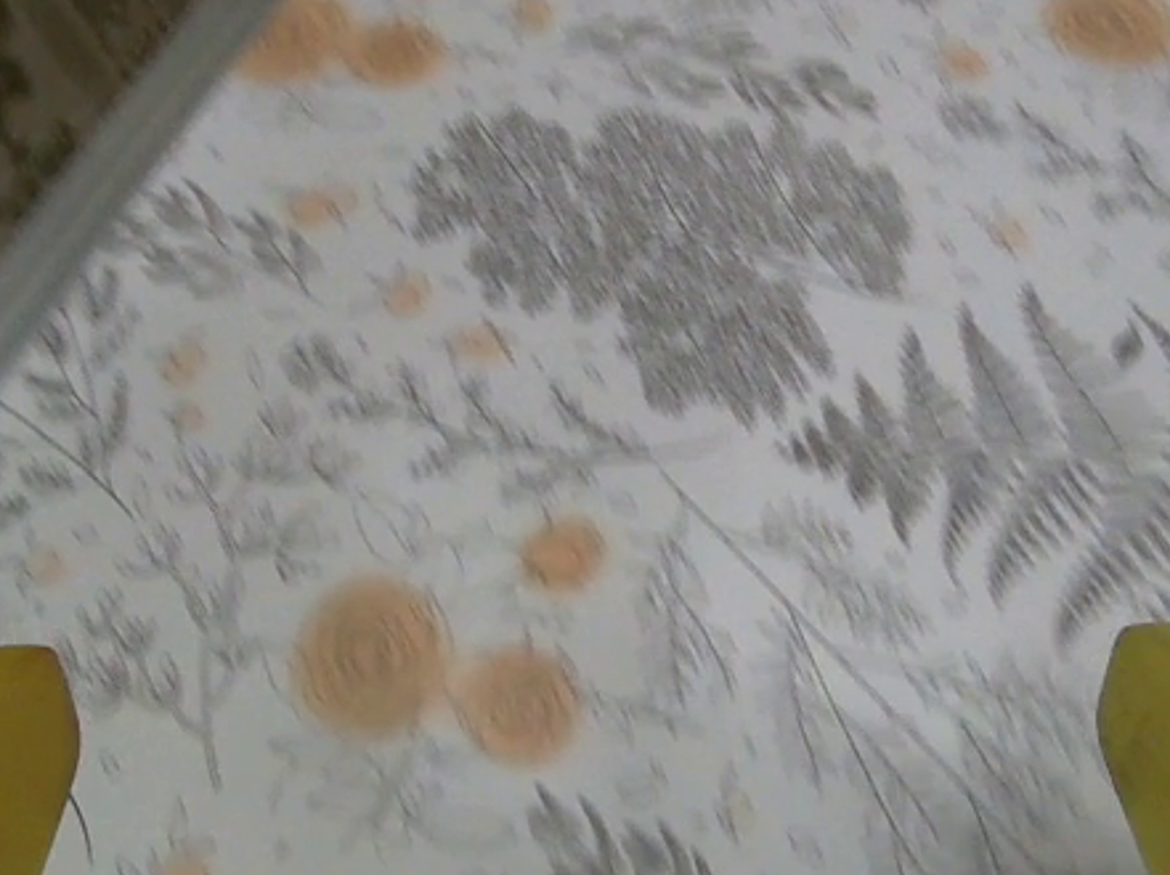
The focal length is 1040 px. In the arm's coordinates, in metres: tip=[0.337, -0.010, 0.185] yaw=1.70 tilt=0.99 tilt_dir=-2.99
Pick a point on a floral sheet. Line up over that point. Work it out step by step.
Floral sheet: at (773, 266)
Spot straight below the gripper: (618, 827)
Error right in the picture ≈ 0.052 m
Error up in the picture ≈ 0.149 m
Picture right, in the arm's axes = (cos(yaw), sin(yaw)) = (cos(1.70), sin(1.70)) = (-0.129, 0.992)
Picture up, in the arm's axes = (-sin(yaw), cos(yaw)) = (-0.992, -0.129)
Move = error right * picture right + error up * picture up = 0.052 * (-0.129, 0.992) + 0.149 * (-0.992, -0.129) = (-0.155, 0.032) m
Target = tip + move = (0.337, -0.010) + (-0.155, 0.032) = (0.182, 0.022) m
Distance to move = sqrt((-0.155)^2 + 0.032^2) = 0.158 m
Lined up before moving (within 0.02 m)? 0.158 >= 0.02, so no
